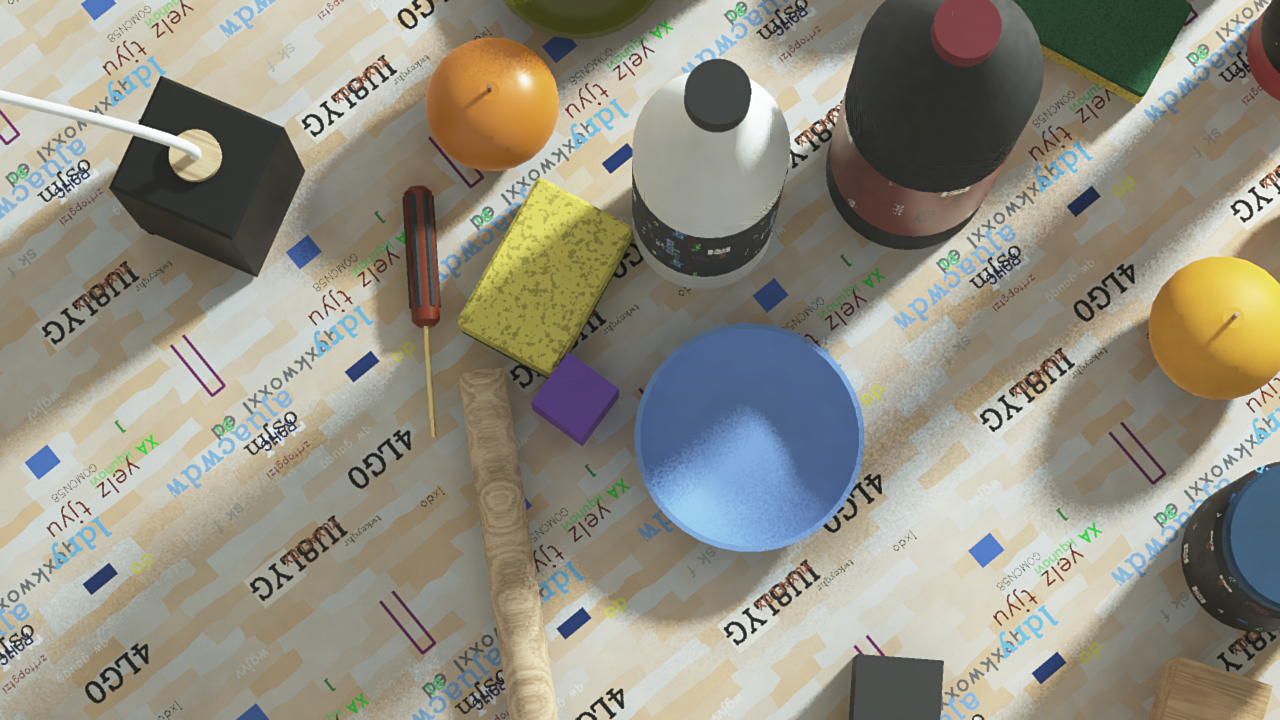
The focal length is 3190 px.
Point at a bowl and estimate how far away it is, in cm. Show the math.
Pixel: (749, 437)
Endpoints: (635, 437), (864, 437)
Span in the image = 864 - 635 = 229 px
Physical span ≈ 12.0 cm
Depth = focal length · physical span / span in the image = 3190 · 12.0 / 229 = 167.2 cm
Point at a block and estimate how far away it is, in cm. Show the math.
Pixel: (575, 399)
Endpoints: (548, 379), (602, 419)
Span in the image = √((602 - 548)² + (419 - 379)²) = 67 px
Physical span ≈ 3.5 cm
Depth = focal length · physical span / span in the image = 3190 · 3.5 / 67 = 166.6 cm
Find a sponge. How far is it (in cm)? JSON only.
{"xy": [1109, 38], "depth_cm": 170.6}
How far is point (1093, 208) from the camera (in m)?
1.717
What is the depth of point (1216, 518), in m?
1.594
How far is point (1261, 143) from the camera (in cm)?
172.3
